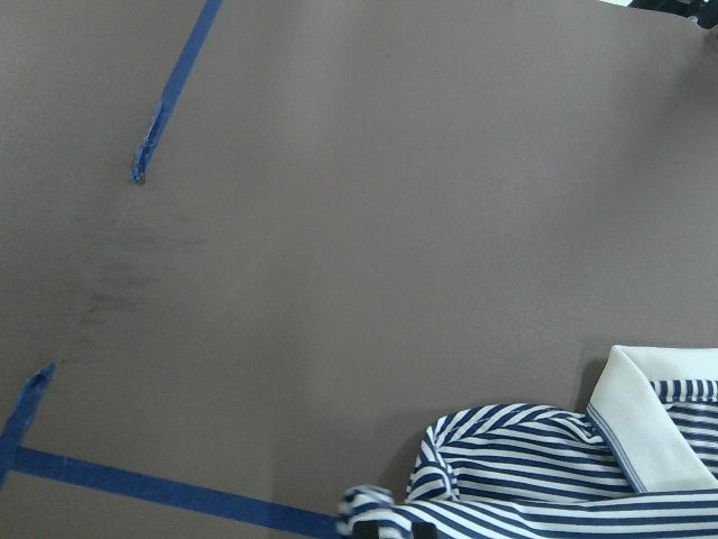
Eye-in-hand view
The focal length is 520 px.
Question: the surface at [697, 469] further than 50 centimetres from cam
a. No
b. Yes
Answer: a

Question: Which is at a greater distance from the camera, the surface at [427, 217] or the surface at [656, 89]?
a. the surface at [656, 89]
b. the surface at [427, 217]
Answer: a

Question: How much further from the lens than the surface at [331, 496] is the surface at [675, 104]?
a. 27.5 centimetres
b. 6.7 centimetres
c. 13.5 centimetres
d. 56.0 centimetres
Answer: c

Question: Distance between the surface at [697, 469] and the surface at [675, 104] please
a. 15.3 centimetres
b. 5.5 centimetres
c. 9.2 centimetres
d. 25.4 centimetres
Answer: d

